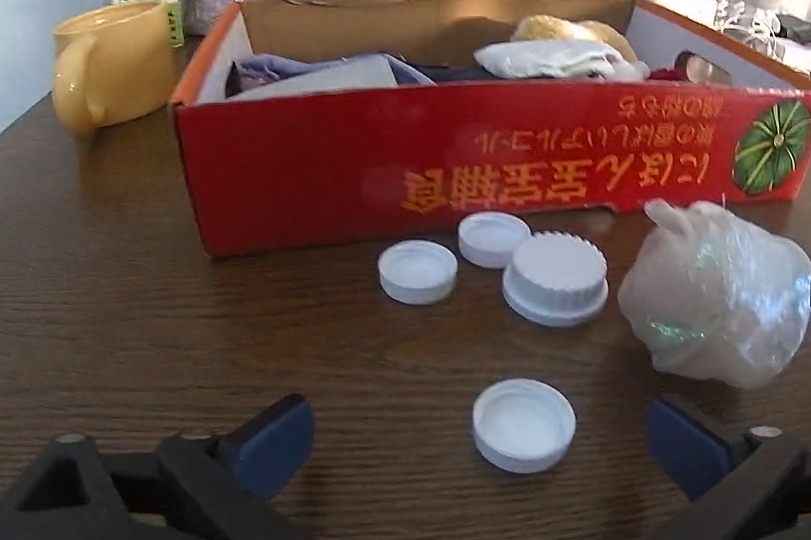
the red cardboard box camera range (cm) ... 22.1
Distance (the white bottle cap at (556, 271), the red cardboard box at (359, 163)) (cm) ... 8.7
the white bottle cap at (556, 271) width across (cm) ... 3.9
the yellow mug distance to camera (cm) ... 32.8
